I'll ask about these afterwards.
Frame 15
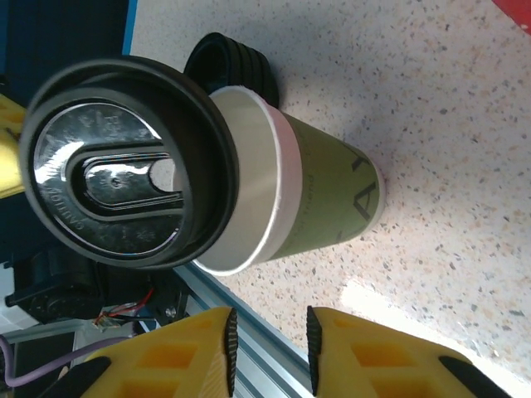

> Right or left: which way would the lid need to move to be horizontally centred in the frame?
right
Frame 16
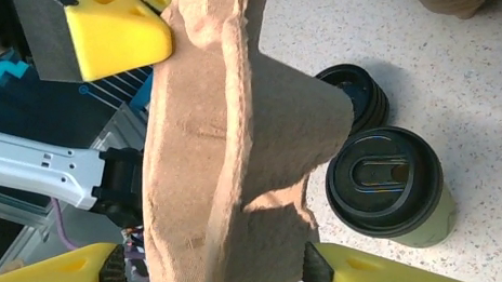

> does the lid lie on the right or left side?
right
